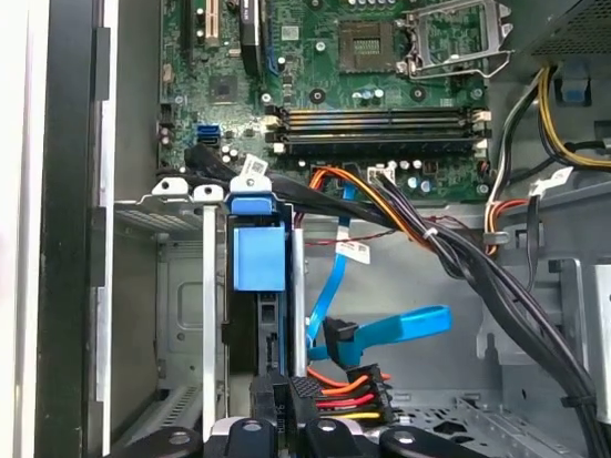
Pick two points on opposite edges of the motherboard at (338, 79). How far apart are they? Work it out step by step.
True span: about 24.2 cm
Edges: (161, 79), (485, 79)
Apparent span = 485 - 161 = 324 px
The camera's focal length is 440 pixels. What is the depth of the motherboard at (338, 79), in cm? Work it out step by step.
Depth = focal length * true span / apparent span = 440 * 24.2 / 324 = 32.9 cm
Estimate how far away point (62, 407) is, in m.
0.164
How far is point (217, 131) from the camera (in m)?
0.325
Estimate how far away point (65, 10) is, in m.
0.179
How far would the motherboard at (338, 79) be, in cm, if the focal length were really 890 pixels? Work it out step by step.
Depth = focal length * true span / apparent span = 890 * 24.2 / 324 = 66.5 cm
